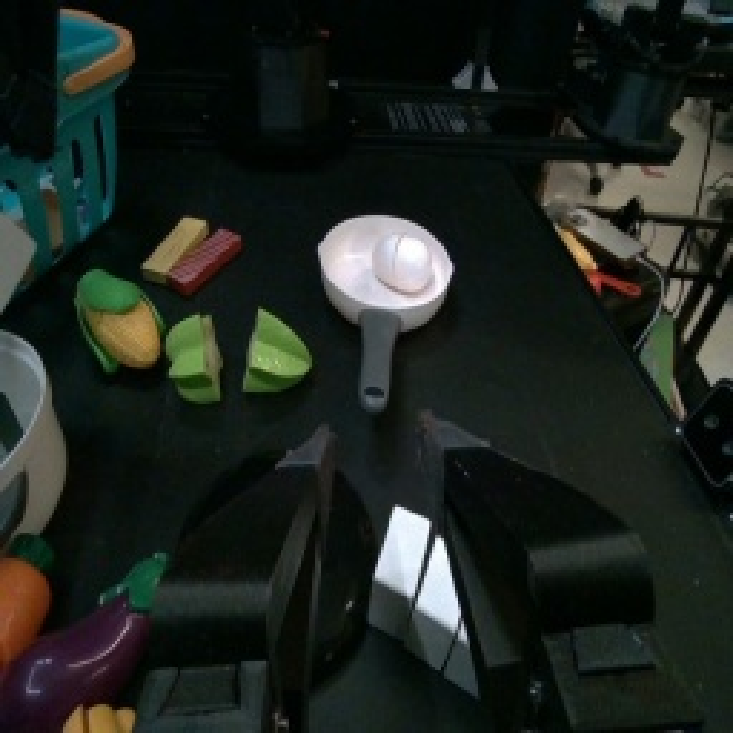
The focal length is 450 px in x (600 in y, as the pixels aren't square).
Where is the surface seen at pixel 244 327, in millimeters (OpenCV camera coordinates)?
(-104, -27, 381)

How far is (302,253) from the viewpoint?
0.45 meters

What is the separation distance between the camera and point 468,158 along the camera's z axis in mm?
619

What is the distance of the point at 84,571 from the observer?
0.822ft

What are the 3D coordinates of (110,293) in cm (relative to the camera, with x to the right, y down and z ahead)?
(-18.8, -4.2, 32.5)

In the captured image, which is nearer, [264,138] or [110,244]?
[110,244]

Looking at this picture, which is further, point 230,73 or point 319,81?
point 230,73

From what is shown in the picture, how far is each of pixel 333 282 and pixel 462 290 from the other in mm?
135

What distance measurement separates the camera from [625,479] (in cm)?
31.6

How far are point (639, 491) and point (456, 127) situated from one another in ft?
1.75

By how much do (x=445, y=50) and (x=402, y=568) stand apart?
0.74 metres

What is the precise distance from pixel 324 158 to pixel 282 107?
2.76 inches

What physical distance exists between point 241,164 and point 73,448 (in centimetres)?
35.2

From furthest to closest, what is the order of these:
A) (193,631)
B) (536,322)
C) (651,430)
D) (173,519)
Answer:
(536,322), (651,430), (173,519), (193,631)

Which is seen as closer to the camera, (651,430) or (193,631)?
(193,631)

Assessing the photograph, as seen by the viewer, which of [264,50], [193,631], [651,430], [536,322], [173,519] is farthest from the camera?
[264,50]

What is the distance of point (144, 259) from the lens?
42.9cm

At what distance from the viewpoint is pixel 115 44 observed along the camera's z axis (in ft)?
1.25

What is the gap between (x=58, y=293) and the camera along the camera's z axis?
38.9cm

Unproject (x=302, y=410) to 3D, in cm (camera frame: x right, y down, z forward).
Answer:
(-4.9, 2.3, 33.2)

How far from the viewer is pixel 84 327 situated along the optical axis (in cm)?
32.8

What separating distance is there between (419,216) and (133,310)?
31.7 centimetres

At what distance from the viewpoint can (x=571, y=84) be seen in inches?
31.53
